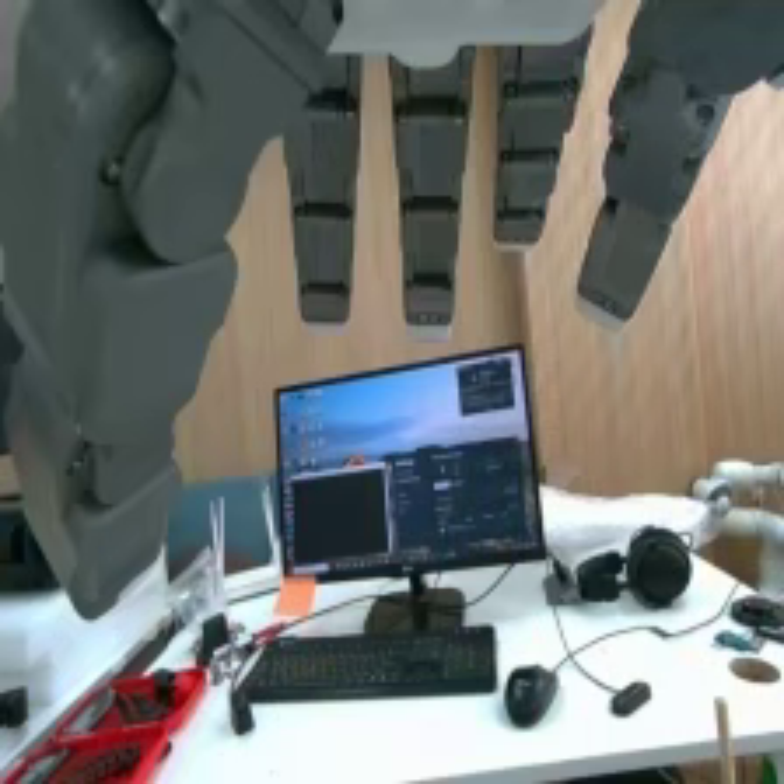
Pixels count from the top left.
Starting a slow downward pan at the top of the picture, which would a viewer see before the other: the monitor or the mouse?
The monitor
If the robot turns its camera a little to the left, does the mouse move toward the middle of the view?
No
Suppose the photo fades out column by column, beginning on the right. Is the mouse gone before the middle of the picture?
Yes
